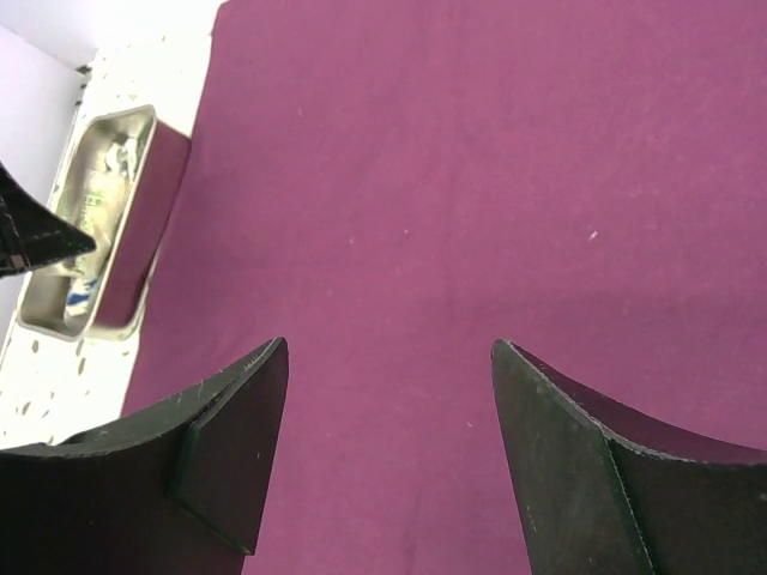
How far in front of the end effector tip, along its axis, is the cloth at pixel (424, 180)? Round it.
7 inches

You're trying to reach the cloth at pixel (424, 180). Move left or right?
right

